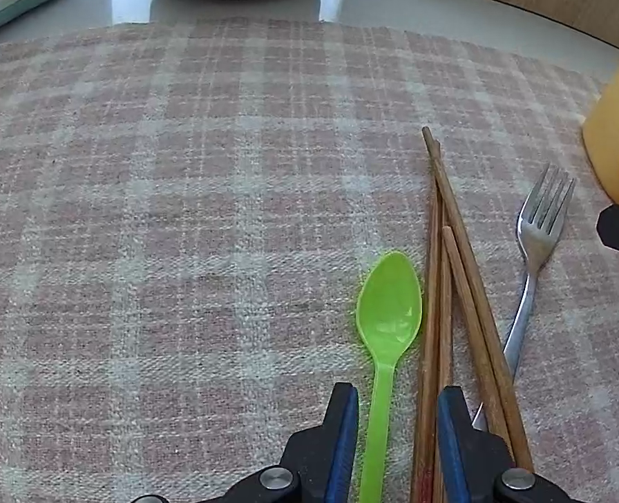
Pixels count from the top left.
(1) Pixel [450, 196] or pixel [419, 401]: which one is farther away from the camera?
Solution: Pixel [450, 196] sits farther back.
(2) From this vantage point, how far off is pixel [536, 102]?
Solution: Somewhere near 0.261 m.
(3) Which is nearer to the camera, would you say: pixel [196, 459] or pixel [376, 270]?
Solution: Pixel [196, 459] sits closer.
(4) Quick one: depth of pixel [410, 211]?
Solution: About 0.188 m from the camera.
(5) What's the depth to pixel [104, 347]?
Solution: It's roughly 0.139 m from the lens.
